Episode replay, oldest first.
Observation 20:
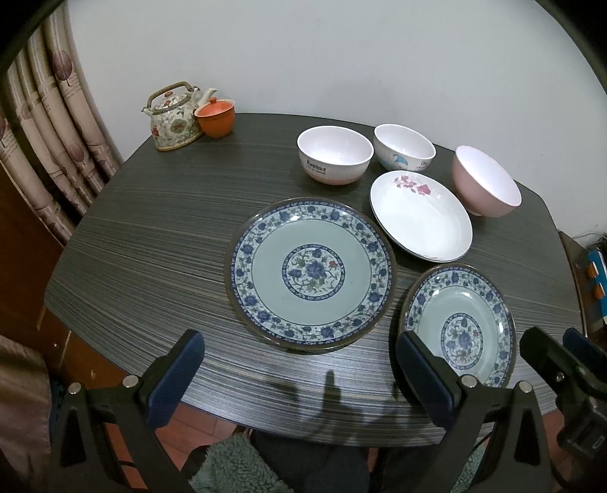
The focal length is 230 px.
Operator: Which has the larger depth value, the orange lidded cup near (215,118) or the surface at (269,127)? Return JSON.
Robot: {"value": "surface at (269,127)"}
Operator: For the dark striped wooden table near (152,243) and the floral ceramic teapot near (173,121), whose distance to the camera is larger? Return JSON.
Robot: {"value": "floral ceramic teapot"}
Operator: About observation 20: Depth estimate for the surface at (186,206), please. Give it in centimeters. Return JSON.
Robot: {"value_cm": 32.5}
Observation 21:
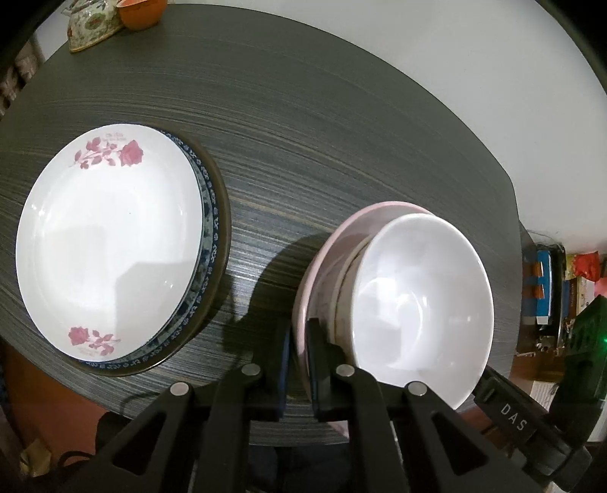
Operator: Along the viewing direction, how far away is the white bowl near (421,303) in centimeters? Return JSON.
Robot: {"value_cm": 15.0}
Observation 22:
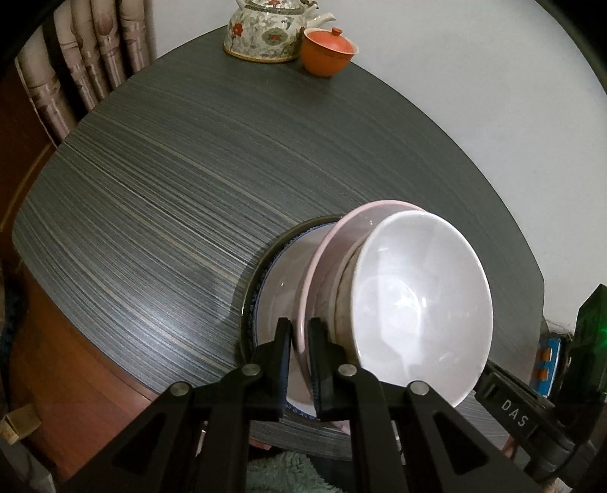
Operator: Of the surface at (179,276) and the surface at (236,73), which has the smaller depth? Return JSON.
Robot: {"value": "surface at (179,276)"}
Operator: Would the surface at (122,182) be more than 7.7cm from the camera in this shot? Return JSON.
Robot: {"value": true}
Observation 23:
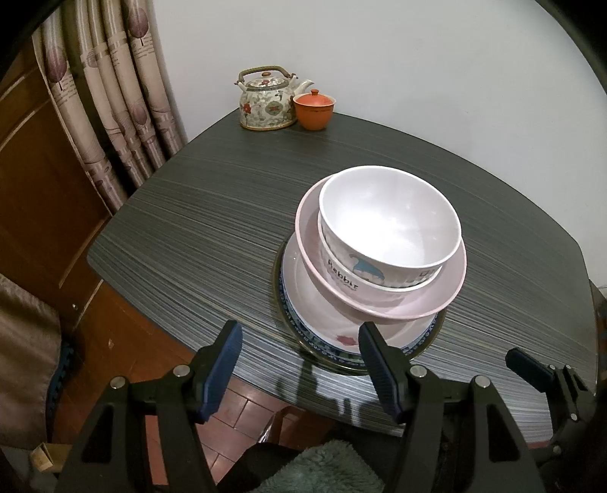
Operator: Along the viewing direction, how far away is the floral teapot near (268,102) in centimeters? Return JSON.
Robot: {"value_cm": 38.5}
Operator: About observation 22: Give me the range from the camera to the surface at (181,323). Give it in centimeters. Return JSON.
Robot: {"value_cm": 18.4}
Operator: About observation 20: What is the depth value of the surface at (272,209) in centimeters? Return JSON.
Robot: {"value_cm": 28.9}
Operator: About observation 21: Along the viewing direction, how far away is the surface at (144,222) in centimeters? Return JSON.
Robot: {"value_cm": 12.2}
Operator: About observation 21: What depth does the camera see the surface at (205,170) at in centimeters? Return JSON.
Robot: {"value_cm": 12.0}
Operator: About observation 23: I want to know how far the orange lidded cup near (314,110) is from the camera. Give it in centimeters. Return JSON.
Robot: {"value_cm": 38.5}
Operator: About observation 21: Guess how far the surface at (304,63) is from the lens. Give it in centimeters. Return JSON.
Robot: {"value_cm": 19.6}
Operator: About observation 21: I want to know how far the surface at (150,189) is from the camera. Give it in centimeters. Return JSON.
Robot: {"value_cm": 12.2}
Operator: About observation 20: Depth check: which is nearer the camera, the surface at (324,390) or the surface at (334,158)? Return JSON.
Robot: {"value": "surface at (324,390)"}
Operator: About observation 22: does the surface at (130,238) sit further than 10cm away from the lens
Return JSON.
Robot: {"value": true}
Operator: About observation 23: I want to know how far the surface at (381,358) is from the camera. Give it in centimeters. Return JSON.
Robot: {"value_cm": 8.9}
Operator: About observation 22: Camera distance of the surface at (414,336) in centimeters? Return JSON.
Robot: {"value_cm": 14.6}
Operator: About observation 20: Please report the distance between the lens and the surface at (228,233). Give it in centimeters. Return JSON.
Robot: {"value_cm": 29.9}
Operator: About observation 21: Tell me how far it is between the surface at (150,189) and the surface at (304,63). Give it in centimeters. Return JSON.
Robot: {"value_cm": 21.8}
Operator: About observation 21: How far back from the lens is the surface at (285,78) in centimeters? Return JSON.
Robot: {"value_cm": 18.6}
